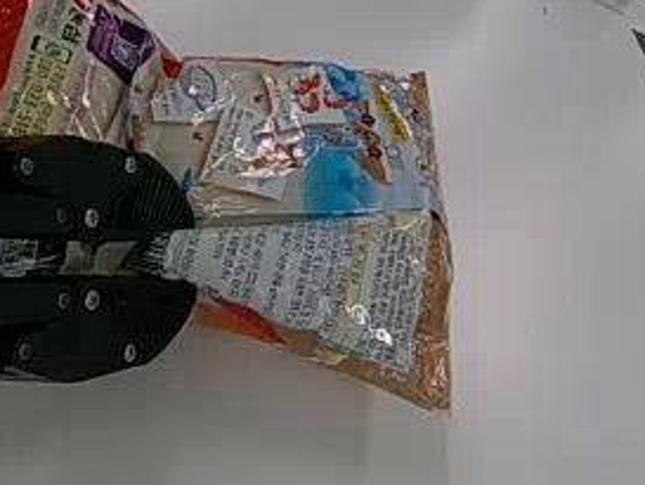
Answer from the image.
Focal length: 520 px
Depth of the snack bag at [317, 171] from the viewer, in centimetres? Somewhere near 21.2 cm.
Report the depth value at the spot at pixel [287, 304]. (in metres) Approximately 0.184 m.
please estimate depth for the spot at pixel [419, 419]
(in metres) Close to 0.221 m.
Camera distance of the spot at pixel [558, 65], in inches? Close to 18.0 in.
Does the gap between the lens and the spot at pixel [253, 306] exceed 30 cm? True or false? False.
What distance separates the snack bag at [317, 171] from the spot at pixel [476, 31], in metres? roughly 0.297 m
